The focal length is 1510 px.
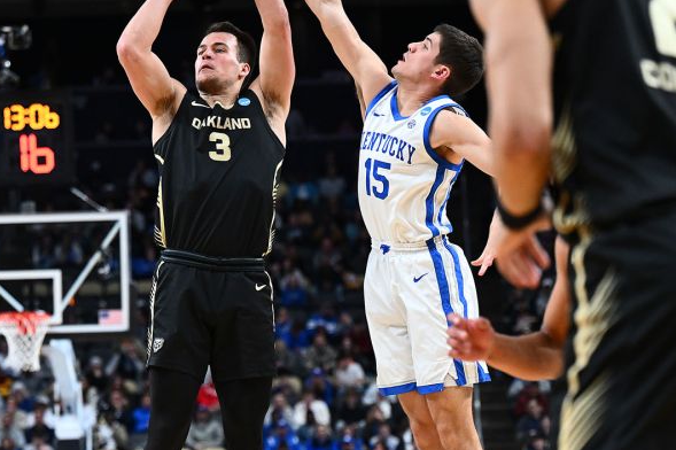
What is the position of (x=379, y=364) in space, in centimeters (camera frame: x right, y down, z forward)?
(23, 77, 829)

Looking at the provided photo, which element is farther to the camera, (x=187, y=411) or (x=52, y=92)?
(x=52, y=92)

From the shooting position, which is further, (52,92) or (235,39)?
(52,92)

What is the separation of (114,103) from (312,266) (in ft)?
24.2

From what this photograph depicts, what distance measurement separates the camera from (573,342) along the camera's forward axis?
3.63 m

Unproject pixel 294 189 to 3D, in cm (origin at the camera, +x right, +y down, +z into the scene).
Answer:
(-93, -75, 3234)

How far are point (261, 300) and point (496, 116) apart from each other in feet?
15.2

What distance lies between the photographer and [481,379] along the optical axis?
26.9 ft

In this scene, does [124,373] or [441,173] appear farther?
[124,373]

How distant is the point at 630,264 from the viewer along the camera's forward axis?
3474mm

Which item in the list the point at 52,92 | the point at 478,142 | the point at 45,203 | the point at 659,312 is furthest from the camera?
the point at 45,203

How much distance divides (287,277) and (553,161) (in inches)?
1002

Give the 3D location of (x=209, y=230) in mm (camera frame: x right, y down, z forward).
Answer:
(-677, 27, 7952)

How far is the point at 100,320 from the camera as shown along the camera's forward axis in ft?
54.3

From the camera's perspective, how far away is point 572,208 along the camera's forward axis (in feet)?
12.0

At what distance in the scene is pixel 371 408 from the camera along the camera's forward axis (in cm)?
2412

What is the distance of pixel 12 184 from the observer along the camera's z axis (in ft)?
52.6

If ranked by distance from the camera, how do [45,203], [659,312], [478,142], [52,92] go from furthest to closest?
[45,203] → [52,92] → [478,142] → [659,312]

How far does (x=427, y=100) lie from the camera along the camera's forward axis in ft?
27.0

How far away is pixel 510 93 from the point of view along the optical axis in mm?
3493

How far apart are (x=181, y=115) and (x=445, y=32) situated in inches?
58.7

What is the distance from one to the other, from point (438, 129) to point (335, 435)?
15.9m

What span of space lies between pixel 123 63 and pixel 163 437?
80.7 inches
